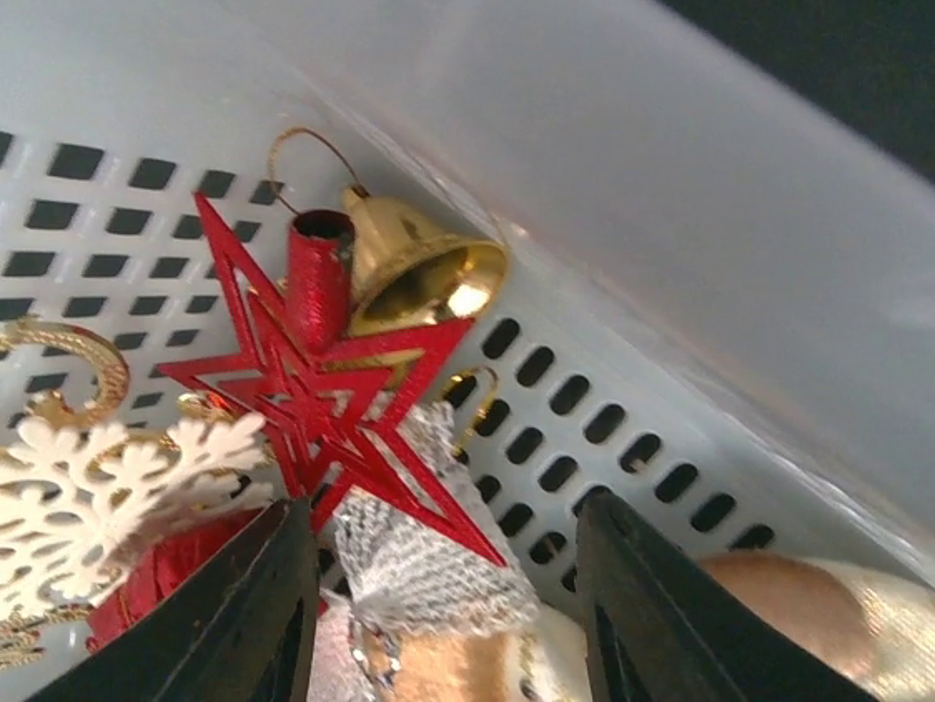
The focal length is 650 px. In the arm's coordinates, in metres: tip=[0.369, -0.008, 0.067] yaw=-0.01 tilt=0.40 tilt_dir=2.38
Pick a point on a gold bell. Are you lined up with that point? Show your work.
Gold bell: pixel (411, 271)
Spot straight below the gripper: (520, 410)
Gap right in the picture ≈ -0.019 m
Gap up in the picture ≈ 0.033 m
Picture right, in the arm's axes = (cos(yaw), sin(yaw)) = (cos(-0.01), sin(-0.01)) = (1.000, -0.010)
Picture up, in the arm's axes = (-sin(yaw), cos(yaw)) = (0.010, 1.000)
Move = gap right × picture right + gap up × picture up = -0.019 × (1.000, -0.010) + 0.033 × (0.010, 1.000) = (-0.019, 0.033) m
Target = tip + move = (0.369, -0.008) + (-0.019, 0.033) = (0.350, 0.025) m
Length of the move = √((-0.019)² + 0.033²) = 0.038 m
Lined up (within 0.02 m)? 0.038 ≥ 0.02, so no
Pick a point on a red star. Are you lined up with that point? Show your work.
Red star: pixel (328, 386)
Spot straight below the gripper: (520, 410)
Gap right in the picture ≈ -0.033 m
Gap up in the picture ≈ 0.011 m
Picture right, in the arm's axes = (cos(yaw), sin(yaw)) = (cos(-0.01), sin(-0.01)) = (1.000, -0.010)
Picture up, in the arm's axes = (-sin(yaw), cos(yaw)) = (0.010, 1.000)
Move = gap right × picture right + gap up × picture up = -0.033 × (1.000, -0.010) + 0.011 × (0.010, 1.000) = (-0.033, 0.011) m
Target = tip + move = (0.369, -0.008) + (-0.033, 0.011) = (0.336, 0.003) m
Length of the move = √((-0.033)² + 0.011²) = 0.035 m
Lined up (within 0.02 m)? 0.035 ≥ 0.02, so no
